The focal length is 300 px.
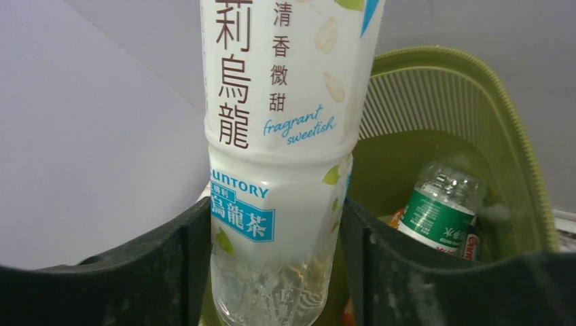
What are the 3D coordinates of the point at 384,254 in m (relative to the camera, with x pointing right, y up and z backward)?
(0.025, -0.024, -0.079)

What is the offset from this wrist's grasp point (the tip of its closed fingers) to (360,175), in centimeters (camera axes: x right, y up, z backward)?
(10.5, 0.4, -26.5)

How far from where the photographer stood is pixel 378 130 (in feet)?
1.12

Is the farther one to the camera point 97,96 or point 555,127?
point 97,96

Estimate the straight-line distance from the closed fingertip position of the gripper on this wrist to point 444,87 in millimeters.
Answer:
193

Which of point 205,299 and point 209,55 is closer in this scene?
point 209,55

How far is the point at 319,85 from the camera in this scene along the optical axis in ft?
0.28

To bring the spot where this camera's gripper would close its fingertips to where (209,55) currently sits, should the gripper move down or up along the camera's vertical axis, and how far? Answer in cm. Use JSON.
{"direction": "up", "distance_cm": 5.1}

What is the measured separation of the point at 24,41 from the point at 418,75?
27.10 inches

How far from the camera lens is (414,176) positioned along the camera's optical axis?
1.250 feet

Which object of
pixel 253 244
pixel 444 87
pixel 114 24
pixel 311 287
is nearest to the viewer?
pixel 253 244

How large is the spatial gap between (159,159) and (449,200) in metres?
0.68

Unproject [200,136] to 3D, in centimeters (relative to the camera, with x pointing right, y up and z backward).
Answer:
(-25.5, 8.0, -83.0)

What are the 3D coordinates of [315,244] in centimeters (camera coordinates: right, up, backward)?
(1.0, -3.2, -11.7)

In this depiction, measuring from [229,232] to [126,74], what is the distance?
70.0cm

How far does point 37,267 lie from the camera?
1.999 ft

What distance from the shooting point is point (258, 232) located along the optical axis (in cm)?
10.6

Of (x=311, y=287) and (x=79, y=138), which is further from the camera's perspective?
(x=79, y=138)

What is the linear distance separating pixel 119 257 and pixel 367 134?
1.023ft

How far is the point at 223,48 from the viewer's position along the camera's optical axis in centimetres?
8.3

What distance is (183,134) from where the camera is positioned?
0.80 meters

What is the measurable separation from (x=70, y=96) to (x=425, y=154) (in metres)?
0.68

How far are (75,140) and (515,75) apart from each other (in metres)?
0.75

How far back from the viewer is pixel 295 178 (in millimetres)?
97

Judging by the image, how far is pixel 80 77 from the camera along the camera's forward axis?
2.004ft

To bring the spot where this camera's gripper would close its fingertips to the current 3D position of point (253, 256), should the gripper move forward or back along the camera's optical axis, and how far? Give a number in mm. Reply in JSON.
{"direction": "back", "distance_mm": 36}

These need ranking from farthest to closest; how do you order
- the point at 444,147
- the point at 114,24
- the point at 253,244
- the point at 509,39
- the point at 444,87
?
the point at 114,24
the point at 444,147
the point at 444,87
the point at 509,39
the point at 253,244
